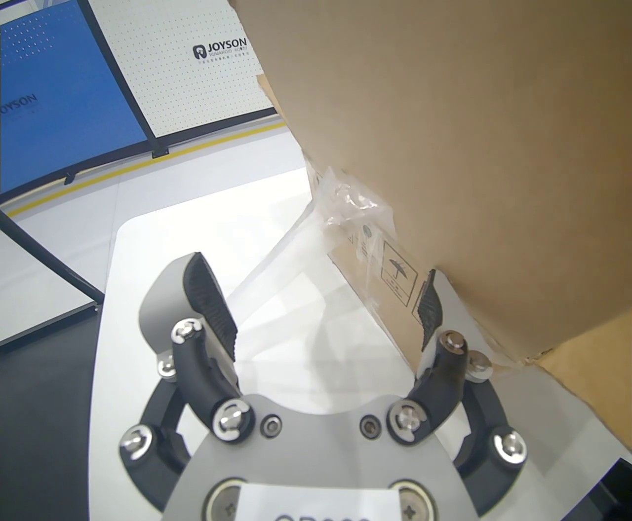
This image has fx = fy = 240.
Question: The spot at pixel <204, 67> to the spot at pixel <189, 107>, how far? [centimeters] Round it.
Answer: 32 centimeters

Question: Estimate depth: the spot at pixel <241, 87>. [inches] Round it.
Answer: 75 inches

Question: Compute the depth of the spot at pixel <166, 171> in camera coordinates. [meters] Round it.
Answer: 1.77 meters

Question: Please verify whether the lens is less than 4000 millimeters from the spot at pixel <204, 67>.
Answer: Yes

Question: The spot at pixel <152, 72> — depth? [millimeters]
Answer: 1568 millimeters

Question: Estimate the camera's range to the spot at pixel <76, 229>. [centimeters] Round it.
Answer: 140 centimeters

